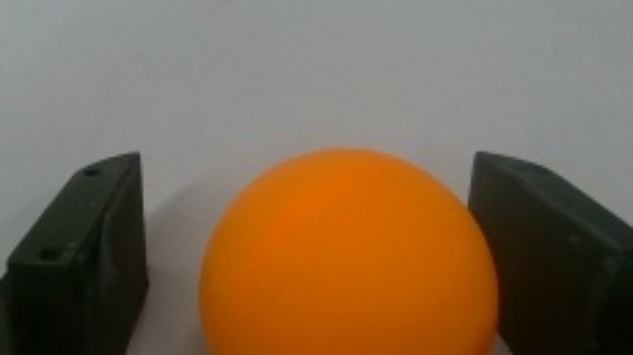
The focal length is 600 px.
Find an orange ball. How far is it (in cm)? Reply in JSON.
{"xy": [348, 273], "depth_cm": 7.2}
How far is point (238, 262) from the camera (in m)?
0.077
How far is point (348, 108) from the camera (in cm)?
12.4
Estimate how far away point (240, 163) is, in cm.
11.8
